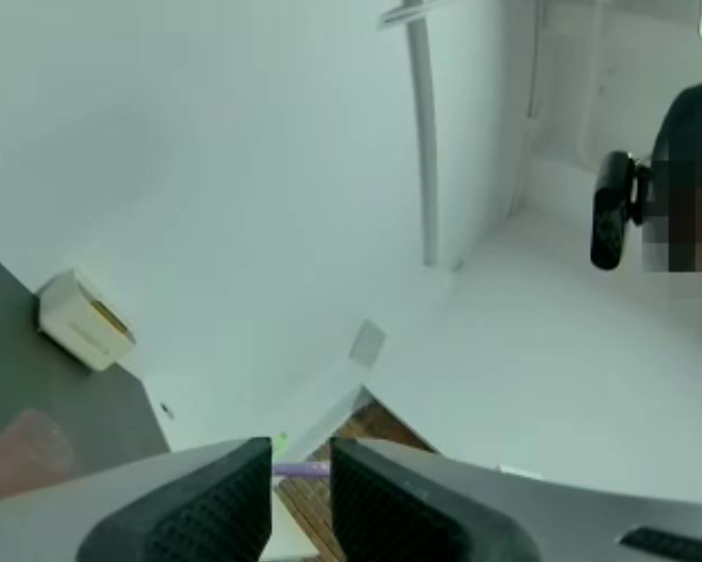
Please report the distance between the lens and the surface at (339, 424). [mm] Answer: about 1687 millimeters
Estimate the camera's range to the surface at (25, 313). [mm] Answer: about 486 millimeters
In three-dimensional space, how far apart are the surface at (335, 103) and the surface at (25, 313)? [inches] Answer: about 38.3 inches
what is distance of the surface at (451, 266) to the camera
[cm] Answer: about 201.9 centimeters
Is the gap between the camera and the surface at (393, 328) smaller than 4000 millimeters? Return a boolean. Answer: true
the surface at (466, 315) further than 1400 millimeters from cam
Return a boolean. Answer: true
